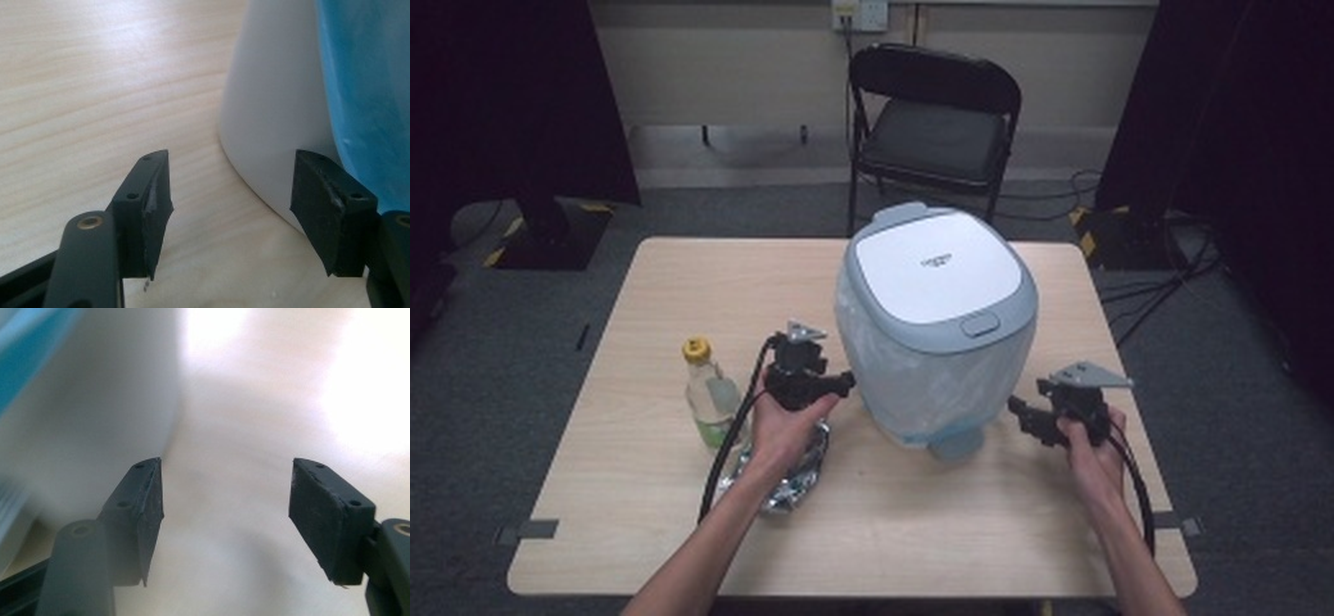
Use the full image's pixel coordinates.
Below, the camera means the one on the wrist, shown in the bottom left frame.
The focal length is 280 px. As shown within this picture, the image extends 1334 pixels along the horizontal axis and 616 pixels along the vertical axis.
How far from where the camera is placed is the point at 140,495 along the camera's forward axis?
7.7 cm

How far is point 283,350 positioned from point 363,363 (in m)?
0.063

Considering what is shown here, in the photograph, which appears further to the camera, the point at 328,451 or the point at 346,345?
the point at 346,345

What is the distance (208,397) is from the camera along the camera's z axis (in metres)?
0.195

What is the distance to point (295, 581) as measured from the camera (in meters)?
0.123

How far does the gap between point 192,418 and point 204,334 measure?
4.22 inches

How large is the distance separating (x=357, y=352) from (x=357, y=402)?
0.217 ft

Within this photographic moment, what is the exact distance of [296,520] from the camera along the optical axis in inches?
3.83

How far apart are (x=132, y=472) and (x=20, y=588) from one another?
42 millimetres

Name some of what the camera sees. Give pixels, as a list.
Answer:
- bin wall (91, 405)

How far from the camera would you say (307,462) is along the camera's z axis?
9.7 cm

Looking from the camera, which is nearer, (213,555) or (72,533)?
(72,533)

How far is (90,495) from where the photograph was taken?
0.492ft

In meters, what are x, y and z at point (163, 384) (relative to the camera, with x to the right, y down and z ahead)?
(-0.031, -0.057, 0.204)

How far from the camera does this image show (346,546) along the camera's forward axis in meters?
0.072

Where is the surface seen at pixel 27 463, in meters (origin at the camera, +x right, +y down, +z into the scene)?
(-0.106, 0.001, 0.164)

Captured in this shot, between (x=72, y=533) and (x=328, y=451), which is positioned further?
(x=328, y=451)

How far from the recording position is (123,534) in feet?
0.231
